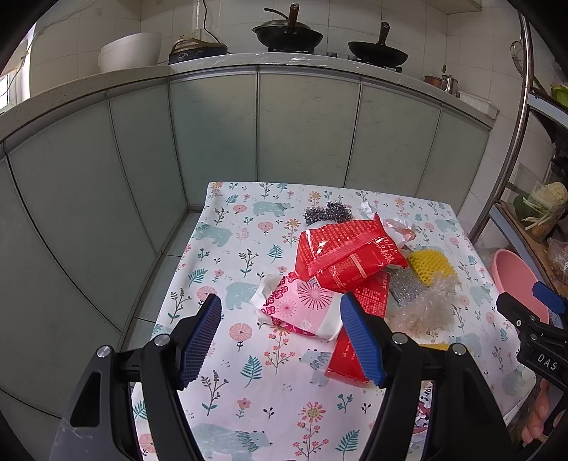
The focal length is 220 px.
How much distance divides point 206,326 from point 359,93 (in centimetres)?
91.2

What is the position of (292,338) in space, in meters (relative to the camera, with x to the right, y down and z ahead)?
(0.010, 0.097, 0.203)

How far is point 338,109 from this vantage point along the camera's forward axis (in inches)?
28.75

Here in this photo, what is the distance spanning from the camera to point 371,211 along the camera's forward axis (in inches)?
13.47

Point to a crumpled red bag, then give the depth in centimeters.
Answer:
(348, 248), 21.4 centimeters

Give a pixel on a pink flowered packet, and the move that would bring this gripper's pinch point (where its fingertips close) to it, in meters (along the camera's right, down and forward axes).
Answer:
(298,304), offset (0.014, 0.021, 0.058)

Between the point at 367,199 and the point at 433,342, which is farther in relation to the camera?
the point at 367,199

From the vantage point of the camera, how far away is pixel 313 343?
0.658 ft

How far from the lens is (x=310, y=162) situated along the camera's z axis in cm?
90.3

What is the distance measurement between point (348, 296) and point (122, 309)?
2.490 ft

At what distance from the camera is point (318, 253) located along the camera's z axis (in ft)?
0.725

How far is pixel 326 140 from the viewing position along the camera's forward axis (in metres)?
0.828

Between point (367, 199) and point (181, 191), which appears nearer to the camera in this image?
point (367, 199)

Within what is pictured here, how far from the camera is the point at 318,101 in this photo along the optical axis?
71.7 centimetres

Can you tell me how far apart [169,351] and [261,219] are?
282 millimetres

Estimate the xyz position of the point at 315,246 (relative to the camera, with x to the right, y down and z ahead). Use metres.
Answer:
(0.034, 0.005, 0.224)

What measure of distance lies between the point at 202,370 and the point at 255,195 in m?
0.290

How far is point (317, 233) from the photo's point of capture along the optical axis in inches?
9.03

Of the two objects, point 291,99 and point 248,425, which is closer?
point 248,425
